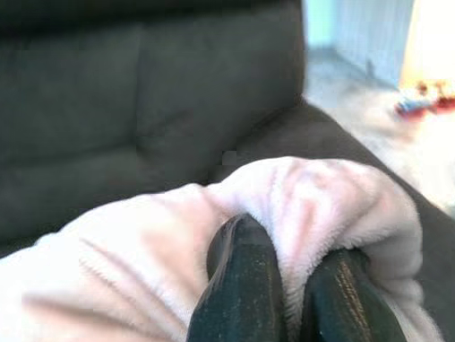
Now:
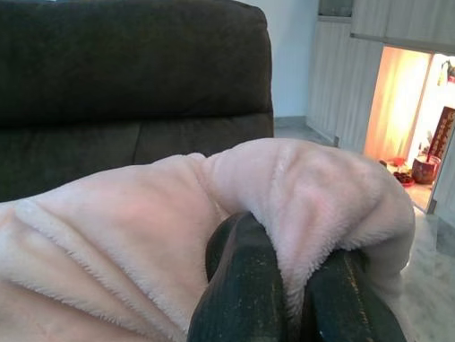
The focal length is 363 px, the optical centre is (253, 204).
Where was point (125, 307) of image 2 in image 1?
moved
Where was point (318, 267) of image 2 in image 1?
on the gripper
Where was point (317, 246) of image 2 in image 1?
moved
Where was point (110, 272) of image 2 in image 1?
moved
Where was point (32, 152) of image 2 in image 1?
[21, 65]
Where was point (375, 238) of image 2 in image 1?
on the gripper
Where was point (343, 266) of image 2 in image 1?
on the gripper
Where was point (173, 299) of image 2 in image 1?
moved
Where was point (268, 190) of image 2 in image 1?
moved
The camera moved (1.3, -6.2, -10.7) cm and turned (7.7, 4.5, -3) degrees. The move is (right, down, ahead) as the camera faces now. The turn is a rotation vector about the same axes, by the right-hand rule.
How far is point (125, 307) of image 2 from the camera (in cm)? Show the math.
Match in image 1: it moved, so can't triangulate
Estimated depth ≈ 8.6 cm
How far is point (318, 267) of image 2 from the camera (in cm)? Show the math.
Match in image 1: it moves with the camera, so can't triangulate
Estimated depth ≈ 6.7 cm
